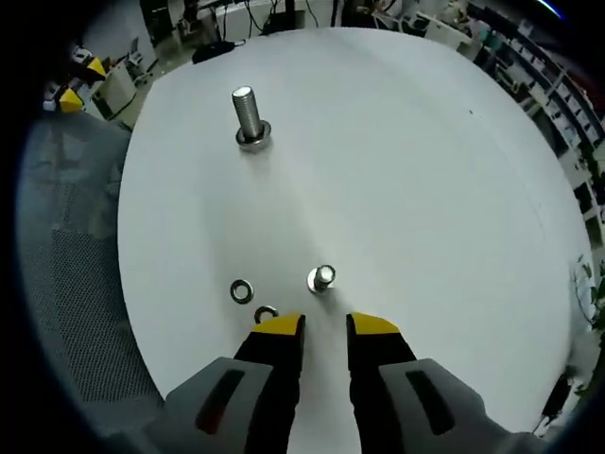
The range from the camera to the white table at [425, 171] is one hundred ninety millimetres.
Measured from the camera, the spot at [337, 262] is one hundred fifty-four millimetres away.
As for the short stud at [324, 277] and the taller threaded stud at [248, 114], the farther away is the taller threaded stud.
distance from the taller threaded stud at [248, 114] to the short stud at [324, 277] is roughly one hundred fifty millimetres
Looking through the camera, the spot at [257, 87] is about two hundred thirty-four millimetres away.
